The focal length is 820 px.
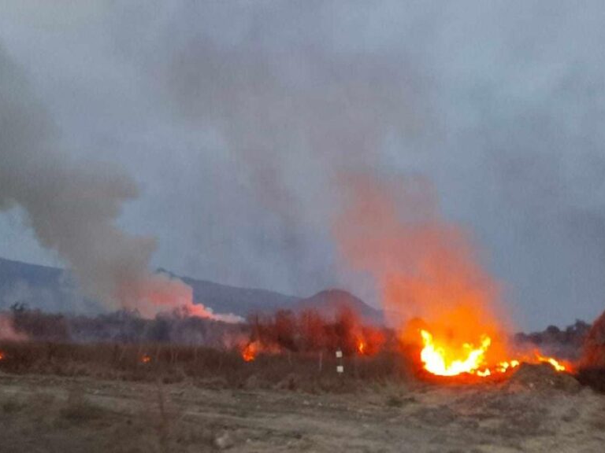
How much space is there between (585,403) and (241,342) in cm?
1956

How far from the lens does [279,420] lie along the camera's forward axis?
2218 cm

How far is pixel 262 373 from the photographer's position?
35.1 meters

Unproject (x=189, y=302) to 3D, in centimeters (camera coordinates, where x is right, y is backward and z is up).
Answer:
(-865, -6280, -582)

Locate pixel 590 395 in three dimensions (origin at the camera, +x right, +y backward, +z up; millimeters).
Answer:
(10950, -31302, -6460)

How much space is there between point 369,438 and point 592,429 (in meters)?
8.92

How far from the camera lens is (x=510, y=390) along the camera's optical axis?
3054cm

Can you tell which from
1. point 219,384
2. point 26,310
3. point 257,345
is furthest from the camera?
point 26,310

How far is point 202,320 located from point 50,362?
63.7 ft

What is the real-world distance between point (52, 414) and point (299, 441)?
215 inches

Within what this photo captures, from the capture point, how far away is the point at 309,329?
45.0 metres

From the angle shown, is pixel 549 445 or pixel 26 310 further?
pixel 26 310

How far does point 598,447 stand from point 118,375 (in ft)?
64.8

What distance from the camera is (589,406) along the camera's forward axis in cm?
2881

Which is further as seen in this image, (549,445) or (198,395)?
(198,395)

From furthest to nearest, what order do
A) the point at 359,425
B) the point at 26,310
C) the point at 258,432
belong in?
the point at 26,310 → the point at 359,425 → the point at 258,432

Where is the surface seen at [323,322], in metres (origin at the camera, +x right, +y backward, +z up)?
(1.15, -45.44, -5.34)

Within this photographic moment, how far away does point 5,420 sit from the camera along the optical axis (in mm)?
17267

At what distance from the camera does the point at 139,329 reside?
54.8 metres

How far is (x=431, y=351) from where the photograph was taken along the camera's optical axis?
39.8 m

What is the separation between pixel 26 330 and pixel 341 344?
18.0 meters

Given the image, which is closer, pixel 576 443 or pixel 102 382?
pixel 576 443

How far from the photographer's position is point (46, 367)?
36.8 metres
